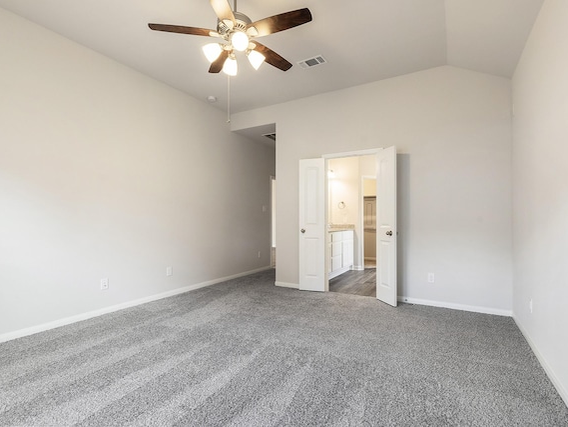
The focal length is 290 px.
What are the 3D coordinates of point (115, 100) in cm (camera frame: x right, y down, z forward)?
(-208, -139, 354)

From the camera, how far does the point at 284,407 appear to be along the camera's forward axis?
5.43 ft

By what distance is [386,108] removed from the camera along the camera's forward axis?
13.2 ft

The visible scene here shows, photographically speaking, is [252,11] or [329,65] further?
[329,65]

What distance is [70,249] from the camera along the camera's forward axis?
309 centimetres

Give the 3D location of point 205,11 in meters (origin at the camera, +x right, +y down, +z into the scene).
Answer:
(-0.73, -1.87, 2.66)

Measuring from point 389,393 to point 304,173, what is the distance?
129 inches

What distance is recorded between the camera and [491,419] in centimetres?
156

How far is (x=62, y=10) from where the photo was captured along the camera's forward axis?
106 inches

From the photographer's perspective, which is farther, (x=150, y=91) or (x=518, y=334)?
(x=150, y=91)

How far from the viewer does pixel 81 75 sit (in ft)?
10.5

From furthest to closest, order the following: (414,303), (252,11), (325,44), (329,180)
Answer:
(329,180), (414,303), (325,44), (252,11)

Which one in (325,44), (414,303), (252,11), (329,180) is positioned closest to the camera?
(252,11)

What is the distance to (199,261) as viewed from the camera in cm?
467

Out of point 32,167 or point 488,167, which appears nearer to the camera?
point 32,167

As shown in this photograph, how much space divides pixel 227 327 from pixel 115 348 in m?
0.98

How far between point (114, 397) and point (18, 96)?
9.40ft

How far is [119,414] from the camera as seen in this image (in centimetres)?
160

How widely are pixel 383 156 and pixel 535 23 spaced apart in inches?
73.5

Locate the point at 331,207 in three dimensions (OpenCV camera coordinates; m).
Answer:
(1.17, -0.15, 6.99)

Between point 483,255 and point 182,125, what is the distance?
4475 millimetres

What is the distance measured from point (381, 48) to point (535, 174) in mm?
2040

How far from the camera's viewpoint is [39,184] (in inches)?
113
